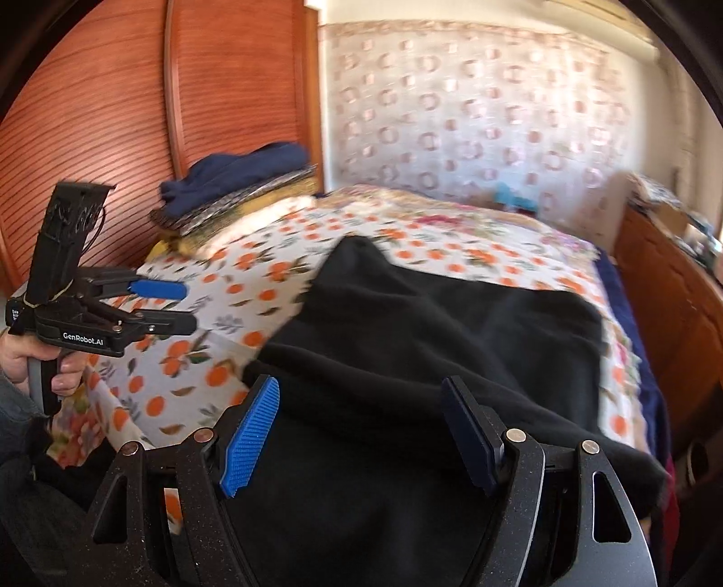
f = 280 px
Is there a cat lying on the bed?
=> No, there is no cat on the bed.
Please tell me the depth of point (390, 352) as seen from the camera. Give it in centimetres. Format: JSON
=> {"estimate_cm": 18}
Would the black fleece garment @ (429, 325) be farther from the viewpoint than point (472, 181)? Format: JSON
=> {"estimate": false}
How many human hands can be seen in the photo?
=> One hand is visible, at the left side.
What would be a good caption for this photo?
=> Hand-held grippers at a bed with dark fabric
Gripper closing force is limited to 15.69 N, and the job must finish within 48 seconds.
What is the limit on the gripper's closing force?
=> 15.69 N
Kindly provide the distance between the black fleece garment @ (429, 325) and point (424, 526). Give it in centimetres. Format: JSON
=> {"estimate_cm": 13}
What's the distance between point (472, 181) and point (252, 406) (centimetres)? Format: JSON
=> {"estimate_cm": 202}
